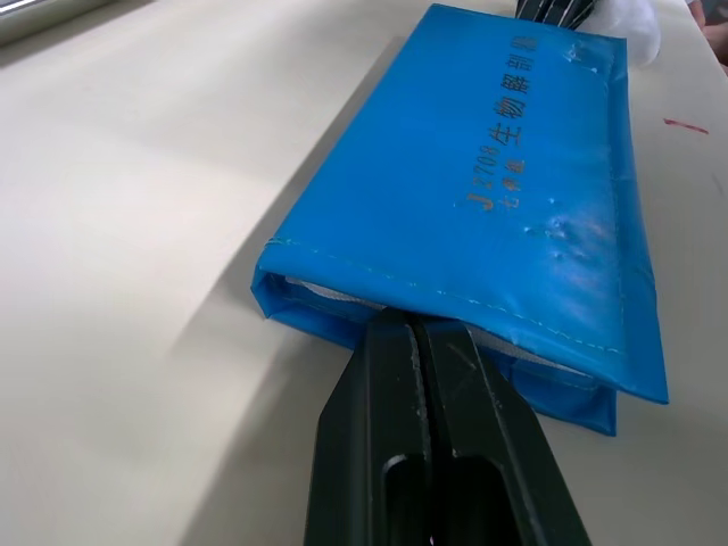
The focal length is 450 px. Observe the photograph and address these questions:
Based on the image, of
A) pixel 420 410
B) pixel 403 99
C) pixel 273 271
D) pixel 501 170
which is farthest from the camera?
pixel 403 99

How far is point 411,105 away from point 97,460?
118mm

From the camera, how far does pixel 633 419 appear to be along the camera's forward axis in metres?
0.101

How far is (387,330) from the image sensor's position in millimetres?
81

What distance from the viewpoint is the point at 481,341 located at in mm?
89

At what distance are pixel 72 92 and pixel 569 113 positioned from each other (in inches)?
6.49

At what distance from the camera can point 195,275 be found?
10.8 cm

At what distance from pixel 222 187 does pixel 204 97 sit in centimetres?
5.0

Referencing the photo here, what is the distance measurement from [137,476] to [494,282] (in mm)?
75

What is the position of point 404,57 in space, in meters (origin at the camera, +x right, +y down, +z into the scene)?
(0.013, -0.076, 0.157)

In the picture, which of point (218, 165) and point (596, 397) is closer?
point (596, 397)

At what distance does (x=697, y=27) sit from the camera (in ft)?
0.987

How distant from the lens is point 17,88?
0.148m

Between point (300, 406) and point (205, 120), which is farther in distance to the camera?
point (205, 120)

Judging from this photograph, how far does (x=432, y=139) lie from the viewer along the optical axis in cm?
12.2

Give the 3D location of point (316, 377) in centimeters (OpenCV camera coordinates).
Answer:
(-1.1, 2.2, 9.5)

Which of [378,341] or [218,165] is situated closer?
[378,341]

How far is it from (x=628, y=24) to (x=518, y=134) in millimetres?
140

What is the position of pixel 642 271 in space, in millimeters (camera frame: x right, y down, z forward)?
(61, 0, 99)

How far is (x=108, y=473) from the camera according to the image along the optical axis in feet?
0.257

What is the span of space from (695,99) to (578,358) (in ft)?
0.701

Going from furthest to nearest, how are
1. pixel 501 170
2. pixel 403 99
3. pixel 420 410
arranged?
pixel 403 99 > pixel 501 170 > pixel 420 410

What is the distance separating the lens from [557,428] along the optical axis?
9.8 cm
